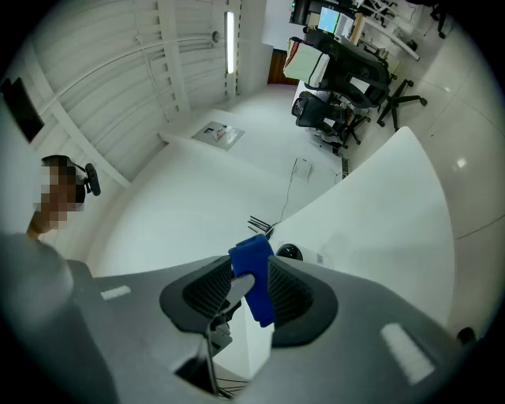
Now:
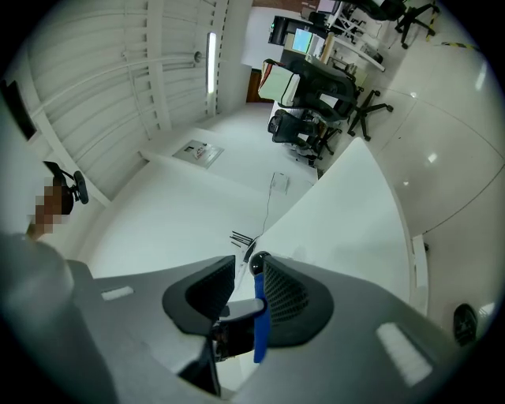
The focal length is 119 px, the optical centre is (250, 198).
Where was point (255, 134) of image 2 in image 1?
[277, 117]
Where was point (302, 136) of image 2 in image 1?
[328, 121]
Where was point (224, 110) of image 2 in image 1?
[244, 91]
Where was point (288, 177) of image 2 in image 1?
[311, 163]
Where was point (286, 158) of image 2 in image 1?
[309, 144]
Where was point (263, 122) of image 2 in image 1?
[285, 104]
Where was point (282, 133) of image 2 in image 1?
[307, 117]
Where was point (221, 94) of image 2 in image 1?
[241, 75]
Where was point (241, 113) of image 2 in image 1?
[263, 94]
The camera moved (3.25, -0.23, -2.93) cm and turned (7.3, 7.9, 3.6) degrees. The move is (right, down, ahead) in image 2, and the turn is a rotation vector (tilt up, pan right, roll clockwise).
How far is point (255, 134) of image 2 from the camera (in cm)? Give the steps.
Match in image 1: (277, 117)
Lens distortion: too large to triangulate
Depth ≈ 237.9 cm
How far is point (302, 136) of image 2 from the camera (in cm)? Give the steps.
Match in image 1: (328, 121)
Lens distortion: too large to triangulate
Depth ≈ 162.6 cm
